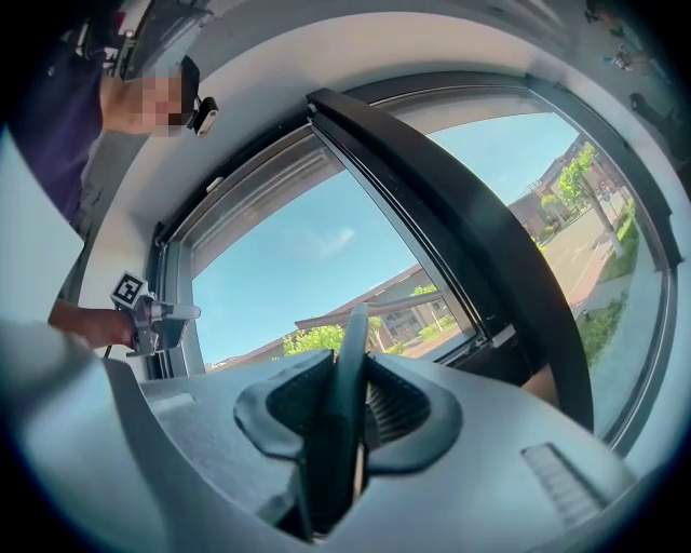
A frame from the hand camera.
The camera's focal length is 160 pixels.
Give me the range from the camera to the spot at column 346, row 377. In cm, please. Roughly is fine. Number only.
9
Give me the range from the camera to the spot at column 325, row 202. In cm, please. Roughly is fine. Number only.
42
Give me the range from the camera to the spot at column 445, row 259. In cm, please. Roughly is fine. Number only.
21
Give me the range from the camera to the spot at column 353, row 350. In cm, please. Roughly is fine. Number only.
11
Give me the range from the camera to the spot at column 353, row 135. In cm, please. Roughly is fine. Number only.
30
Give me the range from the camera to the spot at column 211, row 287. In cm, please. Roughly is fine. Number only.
48
